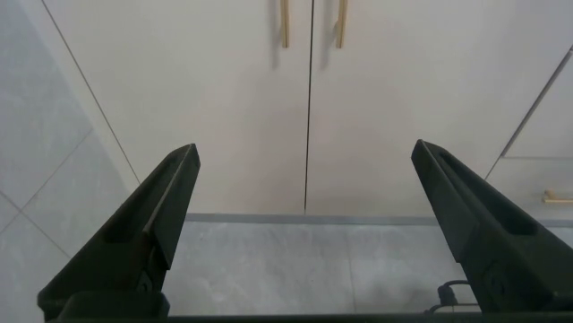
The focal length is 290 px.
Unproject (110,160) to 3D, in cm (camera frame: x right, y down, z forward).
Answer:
(-37.8, -1.1, 62.4)

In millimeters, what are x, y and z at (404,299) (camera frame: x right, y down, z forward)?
(287, 321, 689)

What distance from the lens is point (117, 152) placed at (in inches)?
24.25

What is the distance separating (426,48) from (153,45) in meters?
0.419

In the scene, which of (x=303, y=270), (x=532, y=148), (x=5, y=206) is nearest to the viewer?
(x=5, y=206)

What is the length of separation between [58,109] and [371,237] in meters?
0.766

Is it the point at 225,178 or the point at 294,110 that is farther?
the point at 225,178

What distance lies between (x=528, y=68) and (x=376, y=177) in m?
0.315

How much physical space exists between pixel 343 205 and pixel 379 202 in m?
0.085

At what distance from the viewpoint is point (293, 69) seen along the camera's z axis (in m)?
0.467

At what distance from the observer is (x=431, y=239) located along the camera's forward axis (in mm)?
802

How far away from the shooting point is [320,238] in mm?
812

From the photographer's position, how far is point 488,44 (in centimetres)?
42.3

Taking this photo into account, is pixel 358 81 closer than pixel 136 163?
Yes

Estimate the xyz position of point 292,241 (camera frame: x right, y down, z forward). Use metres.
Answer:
(0.020, 0.212, 0.806)

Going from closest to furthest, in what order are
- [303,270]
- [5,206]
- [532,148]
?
[5,206] < [532,148] < [303,270]

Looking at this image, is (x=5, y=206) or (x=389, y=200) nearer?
(x=5, y=206)

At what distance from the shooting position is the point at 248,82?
0.487 meters

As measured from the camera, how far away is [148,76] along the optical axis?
19.21 inches

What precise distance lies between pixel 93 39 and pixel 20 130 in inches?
6.84

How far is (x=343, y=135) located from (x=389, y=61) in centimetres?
15.8

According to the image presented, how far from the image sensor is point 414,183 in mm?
640

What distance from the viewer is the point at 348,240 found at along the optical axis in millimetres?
808
